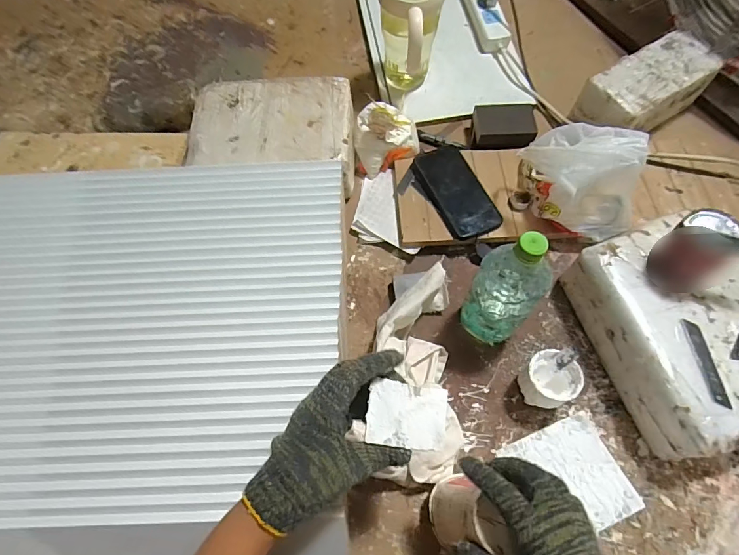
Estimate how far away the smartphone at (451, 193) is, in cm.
65.6
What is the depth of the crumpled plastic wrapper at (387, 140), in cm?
69.7
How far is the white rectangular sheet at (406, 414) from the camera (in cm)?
36.3
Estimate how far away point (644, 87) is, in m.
0.681
